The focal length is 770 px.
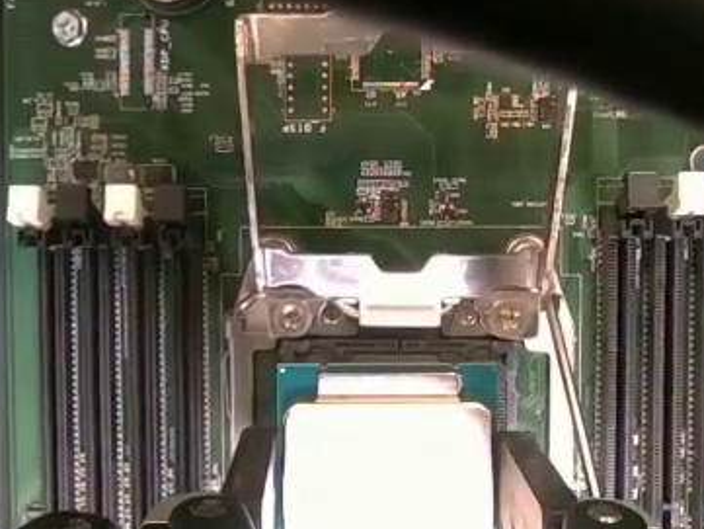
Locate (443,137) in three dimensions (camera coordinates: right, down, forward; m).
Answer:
(0.020, -0.028, 0.168)

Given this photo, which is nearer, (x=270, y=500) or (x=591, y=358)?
(x=270, y=500)

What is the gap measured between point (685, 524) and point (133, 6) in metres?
0.166

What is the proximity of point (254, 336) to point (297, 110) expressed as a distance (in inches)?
2.00

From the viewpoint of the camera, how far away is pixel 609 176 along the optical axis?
0.552 ft

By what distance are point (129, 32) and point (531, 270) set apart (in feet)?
0.339

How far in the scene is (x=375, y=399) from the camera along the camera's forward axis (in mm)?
160

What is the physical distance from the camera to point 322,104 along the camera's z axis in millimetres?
168

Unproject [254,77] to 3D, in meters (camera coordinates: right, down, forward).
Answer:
(-0.022, -0.042, 0.168)

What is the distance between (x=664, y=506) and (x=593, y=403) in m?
0.027

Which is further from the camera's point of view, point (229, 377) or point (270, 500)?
point (229, 377)

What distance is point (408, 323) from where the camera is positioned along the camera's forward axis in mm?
167

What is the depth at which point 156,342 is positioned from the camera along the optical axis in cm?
17.1

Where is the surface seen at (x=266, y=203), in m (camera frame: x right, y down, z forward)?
(-0.019, -0.014, 0.171)

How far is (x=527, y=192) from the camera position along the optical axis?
169mm

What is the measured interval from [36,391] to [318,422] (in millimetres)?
67

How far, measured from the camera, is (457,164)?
169 millimetres

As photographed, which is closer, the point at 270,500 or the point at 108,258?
the point at 270,500

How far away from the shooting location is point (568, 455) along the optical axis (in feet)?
0.568

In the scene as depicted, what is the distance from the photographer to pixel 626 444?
6.77 inches

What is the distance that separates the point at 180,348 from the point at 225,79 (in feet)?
0.199
